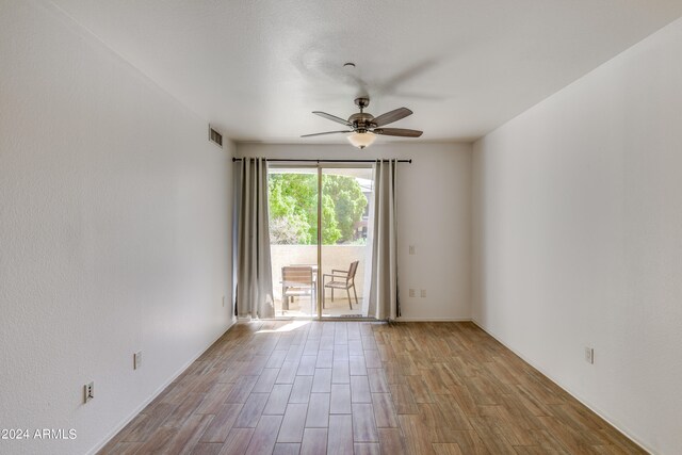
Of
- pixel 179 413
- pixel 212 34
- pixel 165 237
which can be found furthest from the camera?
pixel 165 237

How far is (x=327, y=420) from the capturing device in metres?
2.43

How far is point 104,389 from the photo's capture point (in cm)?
218

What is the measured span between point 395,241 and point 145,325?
3.16 metres

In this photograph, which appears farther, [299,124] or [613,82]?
[299,124]

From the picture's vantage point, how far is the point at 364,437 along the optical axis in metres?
2.23

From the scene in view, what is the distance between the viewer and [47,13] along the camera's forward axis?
5.73ft

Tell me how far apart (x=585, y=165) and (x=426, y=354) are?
2278 mm

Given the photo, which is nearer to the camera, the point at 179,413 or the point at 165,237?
the point at 179,413

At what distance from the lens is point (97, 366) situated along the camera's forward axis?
6.93ft

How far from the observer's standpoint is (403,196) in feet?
16.1

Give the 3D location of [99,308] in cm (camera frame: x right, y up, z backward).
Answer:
(-147, -49, -212)

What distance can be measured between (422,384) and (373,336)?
1334mm

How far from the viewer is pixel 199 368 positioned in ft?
10.9

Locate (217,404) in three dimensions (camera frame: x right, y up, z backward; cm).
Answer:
(-93, -134, -264)

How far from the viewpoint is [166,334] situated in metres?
2.95

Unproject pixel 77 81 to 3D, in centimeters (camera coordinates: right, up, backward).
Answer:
(-147, 82, -195)

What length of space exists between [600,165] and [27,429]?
3.73 metres

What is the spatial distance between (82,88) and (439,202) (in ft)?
13.5

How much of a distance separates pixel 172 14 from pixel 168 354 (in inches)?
101

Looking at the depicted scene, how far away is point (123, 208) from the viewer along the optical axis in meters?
2.37

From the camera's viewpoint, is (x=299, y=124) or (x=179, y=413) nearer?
(x=179, y=413)

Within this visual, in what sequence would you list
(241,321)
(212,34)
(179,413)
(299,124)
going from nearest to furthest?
1. (212,34)
2. (179,413)
3. (299,124)
4. (241,321)
